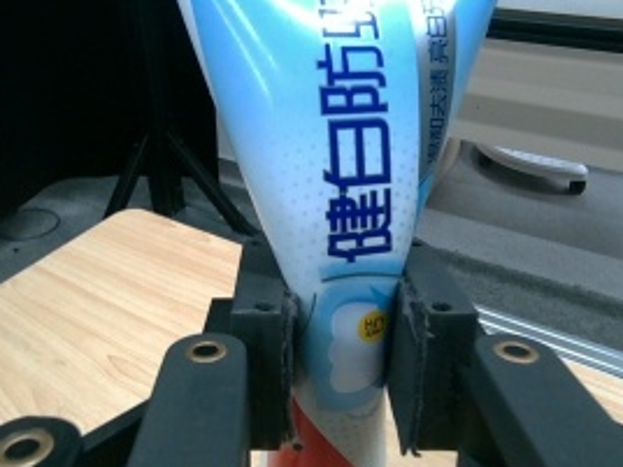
**Does the toothpaste tube at pixel [345, 180] sit beyond the 0.1 feet mark from the camera? Answer in JSON.**
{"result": true}

**how far apart the toothpaste tube at pixel [345, 180] and pixel [621, 84]
Report lengths in feet. Answer in JSON.**
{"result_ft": 4.5}

**camera distance: pixel [370, 263] less than pixel [596, 82]? Answer in JSON.**
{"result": true}

